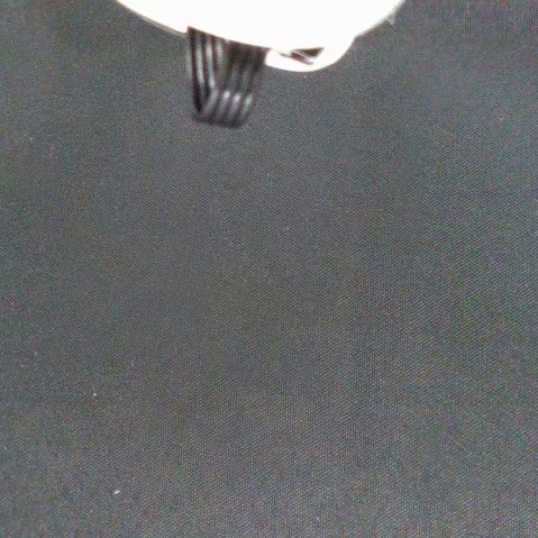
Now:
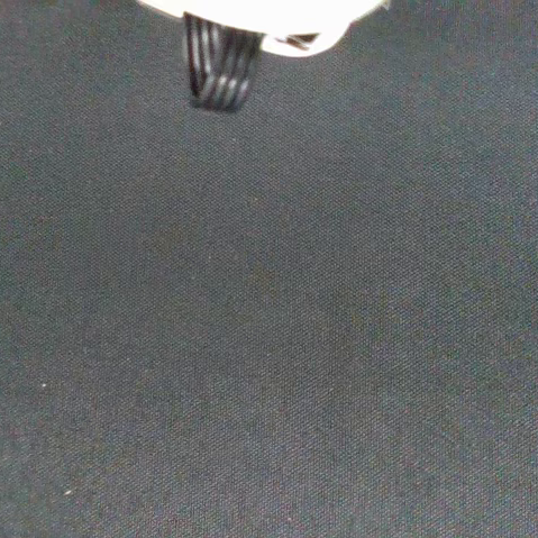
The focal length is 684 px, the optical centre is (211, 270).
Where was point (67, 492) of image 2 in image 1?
[116, 492]
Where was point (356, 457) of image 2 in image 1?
[378, 463]
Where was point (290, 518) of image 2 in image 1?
[318, 518]
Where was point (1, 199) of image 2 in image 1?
[57, 225]
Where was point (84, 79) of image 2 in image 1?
[133, 117]
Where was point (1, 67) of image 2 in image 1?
[58, 106]
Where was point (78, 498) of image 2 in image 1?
[125, 497]
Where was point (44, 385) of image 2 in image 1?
[95, 394]
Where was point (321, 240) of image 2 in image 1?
[347, 266]
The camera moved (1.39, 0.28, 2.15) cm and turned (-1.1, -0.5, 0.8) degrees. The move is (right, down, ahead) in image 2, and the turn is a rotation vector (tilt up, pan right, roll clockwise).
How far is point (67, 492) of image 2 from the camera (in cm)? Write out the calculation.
Match in image 1: (116, 492)
Lens distortion: small
With the camera's turn undone = (116, 492) rotated by (1.1, 0.5, -0.8) degrees = (126, 479)
Shift in x = 126 - 67 = 59 px
Pixels from centre = 126 - 211 = -85 px
Depth = (focal length × move right - pixels from centre × move ahead) / shift = (684 × 1.39 - (-85) × 2.15) / 59 = (950.76 - (-182.75)) / 59 = 1133.51 / 59 = 19.2 cm
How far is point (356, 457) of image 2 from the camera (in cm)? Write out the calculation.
Match in image 1: (378, 463)
Lens distortion: small
With the camera's turn undone = (378, 463) rotated by (1.1, 0.5, -0.8) degrees = (386, 447)
Shift in x = 386 - 356 = 30 px
Pixels from centre = 386 - 211 = 175 px
Depth = (focal length × move right - pixels from centre × move ahead) / shift = (684 × 1.39 - 175 × 2.15) / 30 = (950.76 - 376.25) / 30 = 574.51 / 30 = 19.2 cm
